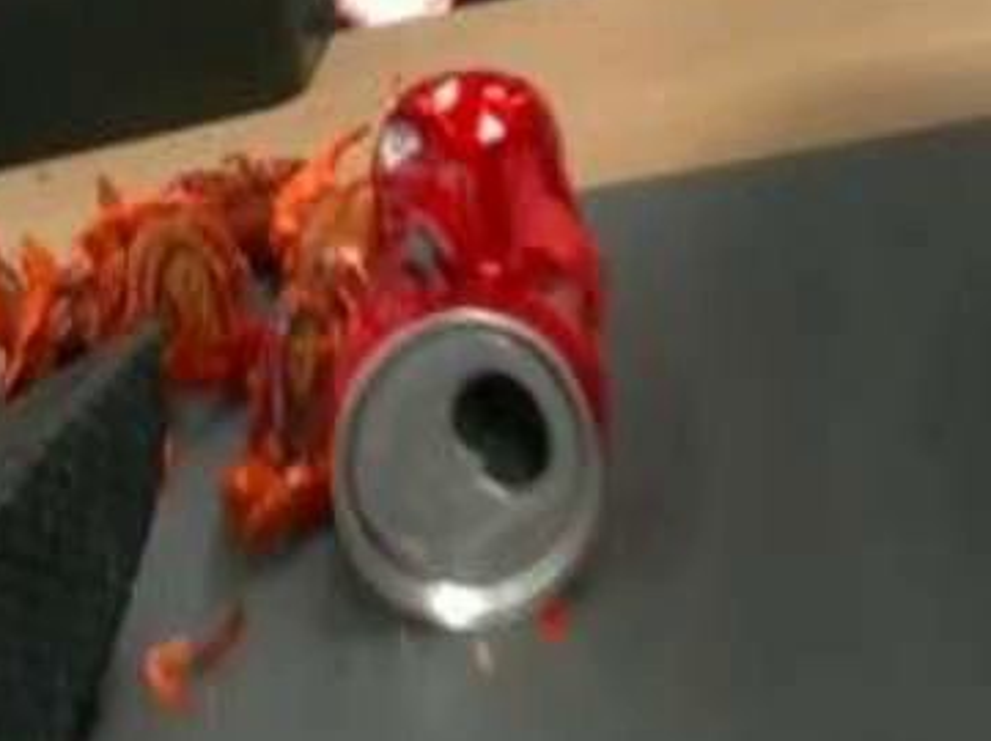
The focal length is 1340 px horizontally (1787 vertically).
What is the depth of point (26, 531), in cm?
9.3
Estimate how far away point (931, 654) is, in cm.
24.2
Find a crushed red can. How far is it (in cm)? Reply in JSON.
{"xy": [479, 352], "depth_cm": 25.7}
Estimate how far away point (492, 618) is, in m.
0.274
